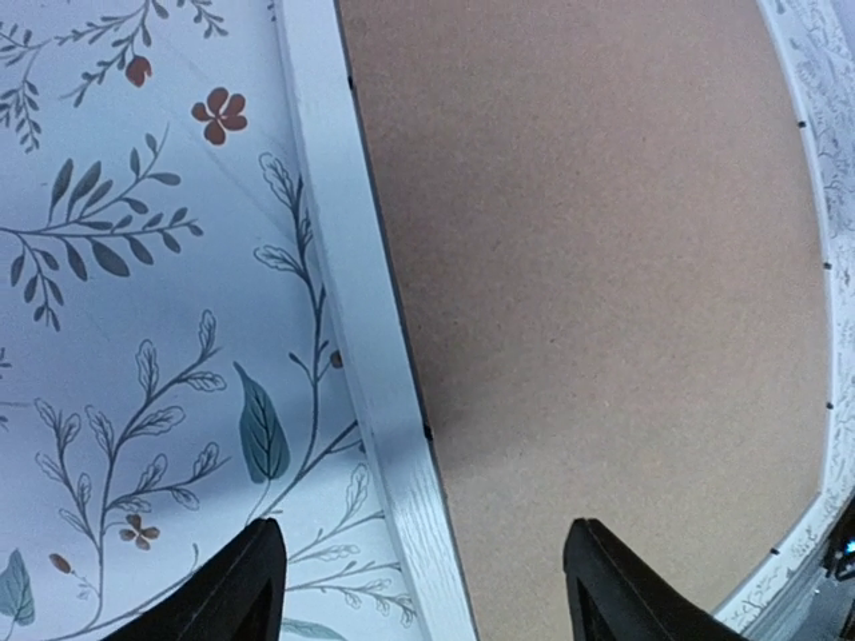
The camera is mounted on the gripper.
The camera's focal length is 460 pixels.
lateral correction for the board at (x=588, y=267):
5.5 cm right
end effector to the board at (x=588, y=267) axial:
7.7 cm
